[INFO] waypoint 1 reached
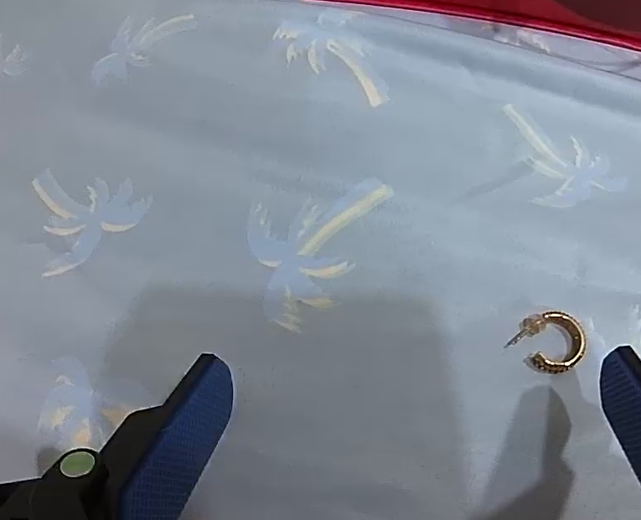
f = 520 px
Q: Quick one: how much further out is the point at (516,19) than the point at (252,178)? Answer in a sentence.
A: The depth gap between the point at (252,178) and the farther point at (516,19) is 4.7 cm.
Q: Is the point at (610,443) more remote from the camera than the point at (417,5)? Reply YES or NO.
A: NO.
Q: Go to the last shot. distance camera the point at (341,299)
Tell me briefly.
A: The point at (341,299) sits 14.3 cm from the camera.
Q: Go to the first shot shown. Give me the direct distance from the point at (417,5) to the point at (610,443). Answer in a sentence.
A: The actual distance between the point at (417,5) and the point at (610,443) is close to 20.3 cm.
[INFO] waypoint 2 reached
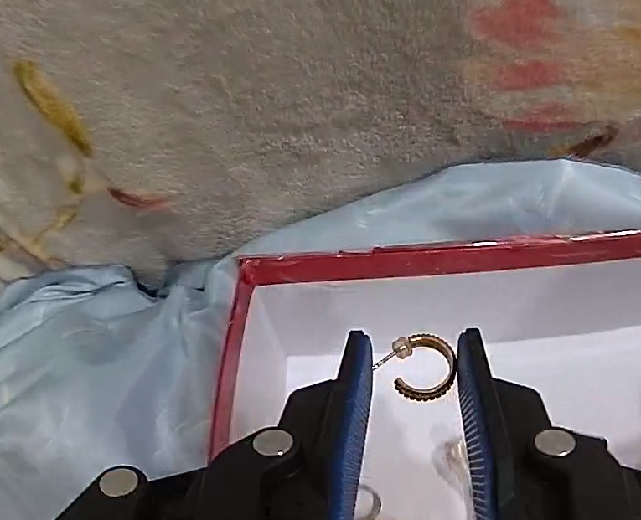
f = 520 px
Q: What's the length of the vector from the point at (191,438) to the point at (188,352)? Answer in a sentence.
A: The real-world distance between the point at (191,438) and the point at (188,352) is approximately 5.5 cm.
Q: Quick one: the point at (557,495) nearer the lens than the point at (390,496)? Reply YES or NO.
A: YES.
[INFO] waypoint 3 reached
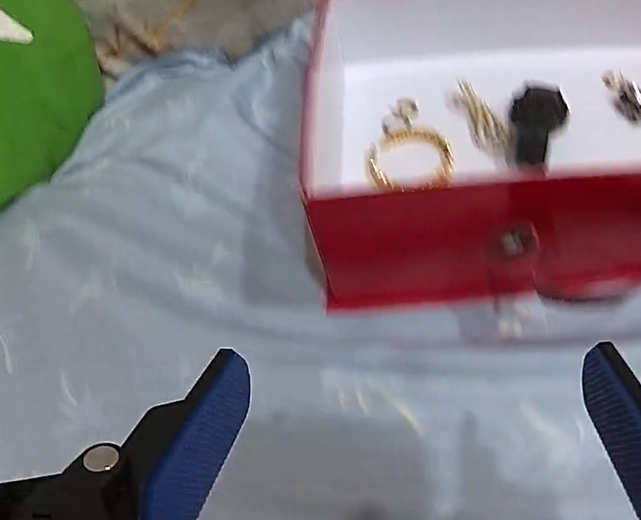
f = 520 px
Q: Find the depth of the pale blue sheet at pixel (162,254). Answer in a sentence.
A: From the viewpoint of this photo, the pale blue sheet at pixel (162,254) is 34.1 cm away.
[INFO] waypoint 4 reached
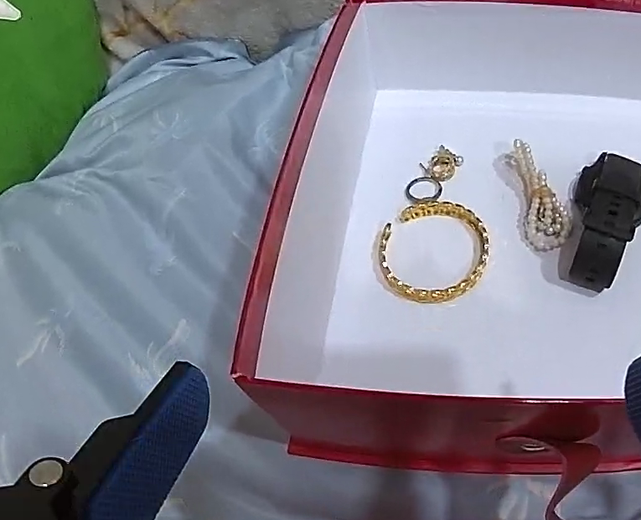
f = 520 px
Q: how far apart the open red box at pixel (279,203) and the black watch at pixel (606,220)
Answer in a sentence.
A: In the real scene, the open red box at pixel (279,203) and the black watch at pixel (606,220) are separated by 15.1 cm, point to point.
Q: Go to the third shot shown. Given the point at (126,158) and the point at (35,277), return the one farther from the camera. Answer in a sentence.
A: When the point at (126,158) and the point at (35,277) are compared by camera distance, the farther is the point at (126,158).
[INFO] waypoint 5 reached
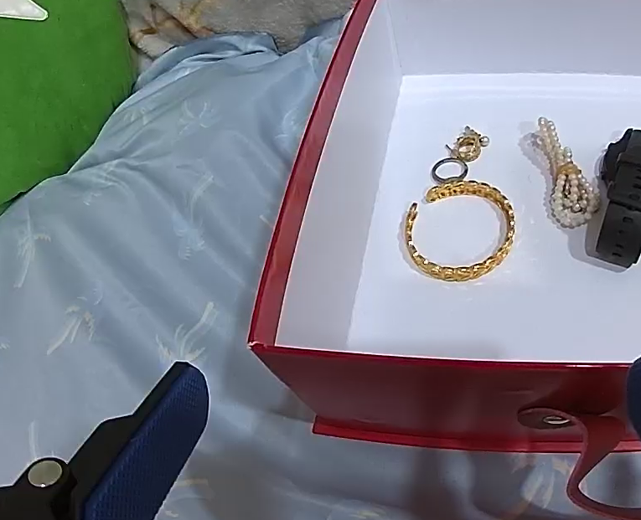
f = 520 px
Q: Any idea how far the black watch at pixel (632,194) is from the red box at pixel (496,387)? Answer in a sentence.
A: As the crow flies, the black watch at pixel (632,194) to the red box at pixel (496,387) is 13.2 cm.
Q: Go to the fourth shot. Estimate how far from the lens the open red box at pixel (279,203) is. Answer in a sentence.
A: The z-distance from the camera to the open red box at pixel (279,203) is 19.1 cm.
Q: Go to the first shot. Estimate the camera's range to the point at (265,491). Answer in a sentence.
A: The distance from the camera to the point at (265,491) is 11.7 cm.
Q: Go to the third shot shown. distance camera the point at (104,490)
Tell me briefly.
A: The point at (104,490) sits 7.3 cm from the camera.
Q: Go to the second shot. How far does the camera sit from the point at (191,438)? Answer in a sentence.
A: In camera coordinates, the point at (191,438) has a depth of 27.2 cm.
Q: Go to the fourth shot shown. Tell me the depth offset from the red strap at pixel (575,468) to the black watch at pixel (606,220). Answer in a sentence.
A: The distance from the camera to the black watch at pixel (606,220) exceeds that to the red strap at pixel (575,468) by 7.4 cm.
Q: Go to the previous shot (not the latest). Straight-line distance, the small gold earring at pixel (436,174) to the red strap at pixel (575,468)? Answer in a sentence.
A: The small gold earring at pixel (436,174) and the red strap at pixel (575,468) sit about 19.1 cm from each other.
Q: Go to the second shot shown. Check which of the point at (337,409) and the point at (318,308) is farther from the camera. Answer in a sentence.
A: In terms of distance to the camera, between the point at (337,409) and the point at (318,308) the larger belongs to the point at (318,308).
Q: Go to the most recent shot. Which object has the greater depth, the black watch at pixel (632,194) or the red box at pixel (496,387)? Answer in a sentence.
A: For the black watch at pixel (632,194) versus the red box at pixel (496,387), the deeper object is the black watch.
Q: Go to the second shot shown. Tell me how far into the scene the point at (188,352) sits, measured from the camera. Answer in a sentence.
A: The camera's distance to the point at (188,352) comes out to 30.4 cm.
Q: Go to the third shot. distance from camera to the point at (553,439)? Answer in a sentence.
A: The distance between the lens and the point at (553,439) is 21.3 cm.
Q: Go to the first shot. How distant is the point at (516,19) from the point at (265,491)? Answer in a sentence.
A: Measured point to point, the point at (265,491) and the point at (516,19) are 22.3 cm apart.
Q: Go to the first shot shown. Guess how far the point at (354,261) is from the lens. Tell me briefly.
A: The camera depth at the point at (354,261) is 14.9 cm.
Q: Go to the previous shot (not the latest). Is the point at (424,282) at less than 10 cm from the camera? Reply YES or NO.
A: NO.
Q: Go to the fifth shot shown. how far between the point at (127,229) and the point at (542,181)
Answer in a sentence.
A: The distance separating the point at (127,229) and the point at (542,181) is roughly 26.3 cm.
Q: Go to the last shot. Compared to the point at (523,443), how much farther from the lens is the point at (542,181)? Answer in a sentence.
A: The point at (542,181) is more remote from the camera than the point at (523,443) by 6.7 cm.
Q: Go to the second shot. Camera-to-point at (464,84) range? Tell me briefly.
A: The camera depth at the point at (464,84) is 23.4 cm.
